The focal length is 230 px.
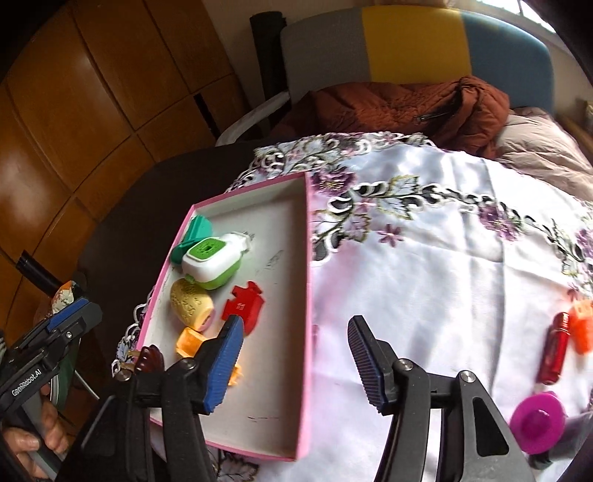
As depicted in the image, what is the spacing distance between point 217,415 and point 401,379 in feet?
0.566

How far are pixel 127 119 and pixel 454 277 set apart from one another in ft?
3.897

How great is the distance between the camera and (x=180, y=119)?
886 millimetres

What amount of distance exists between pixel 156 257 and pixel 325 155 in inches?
12.97

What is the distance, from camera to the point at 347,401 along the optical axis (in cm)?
14.6

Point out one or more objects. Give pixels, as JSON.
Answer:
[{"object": "pink tray", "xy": [306, 297]}, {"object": "red tube", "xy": [554, 349]}]

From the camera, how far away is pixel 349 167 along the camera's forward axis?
0.311 metres

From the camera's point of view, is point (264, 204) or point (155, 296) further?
point (264, 204)

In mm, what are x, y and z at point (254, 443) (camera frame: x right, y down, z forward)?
(-33, 149, 137)

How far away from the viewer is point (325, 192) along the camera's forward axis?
0.946ft

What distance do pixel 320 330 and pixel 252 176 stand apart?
11.55 inches

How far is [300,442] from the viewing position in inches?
4.30

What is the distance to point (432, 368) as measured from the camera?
14.1 cm

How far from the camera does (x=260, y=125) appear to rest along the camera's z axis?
800 millimetres

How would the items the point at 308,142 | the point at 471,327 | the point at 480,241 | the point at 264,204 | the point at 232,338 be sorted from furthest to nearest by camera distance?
the point at 308,142
the point at 264,204
the point at 480,241
the point at 471,327
the point at 232,338

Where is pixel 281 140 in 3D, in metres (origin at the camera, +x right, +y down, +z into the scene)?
(-0.030, -0.258, 0.447)

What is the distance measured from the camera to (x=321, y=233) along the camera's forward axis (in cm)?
25.3
